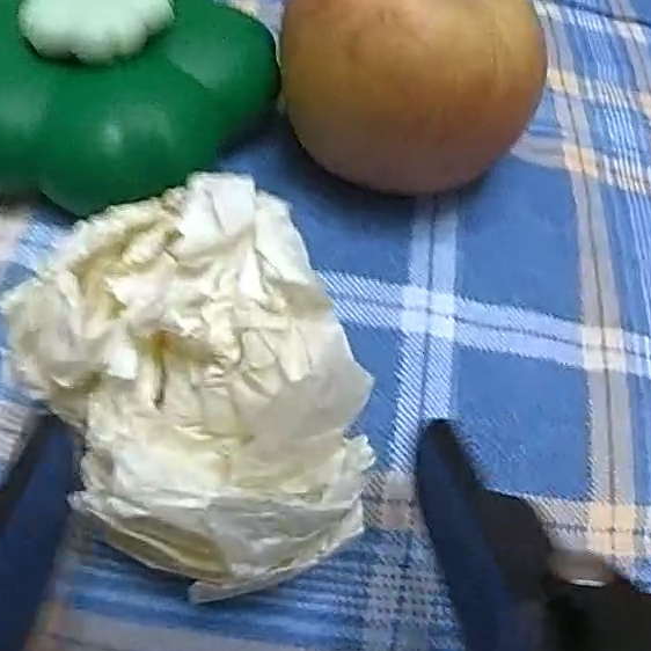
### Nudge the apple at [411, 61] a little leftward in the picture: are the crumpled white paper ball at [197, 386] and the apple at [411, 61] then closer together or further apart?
closer together

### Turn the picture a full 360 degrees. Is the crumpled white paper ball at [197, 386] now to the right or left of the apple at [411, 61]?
left

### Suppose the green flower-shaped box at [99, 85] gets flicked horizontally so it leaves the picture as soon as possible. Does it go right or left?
left

